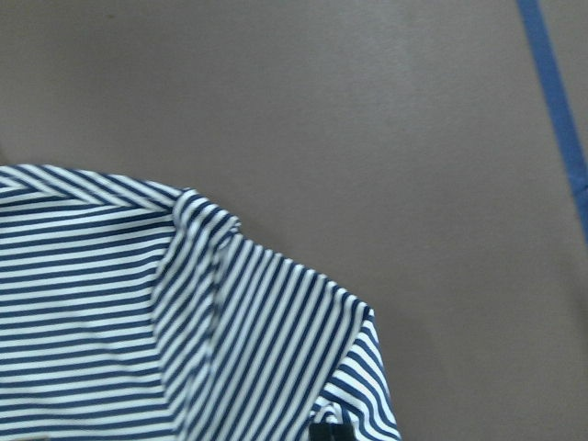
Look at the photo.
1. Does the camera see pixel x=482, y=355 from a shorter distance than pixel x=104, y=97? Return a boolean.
True
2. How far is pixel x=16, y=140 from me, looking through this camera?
0.243 metres
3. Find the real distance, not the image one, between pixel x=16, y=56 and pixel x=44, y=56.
0.019 metres
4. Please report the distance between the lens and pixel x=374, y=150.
0.214 metres
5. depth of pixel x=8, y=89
0.246 metres
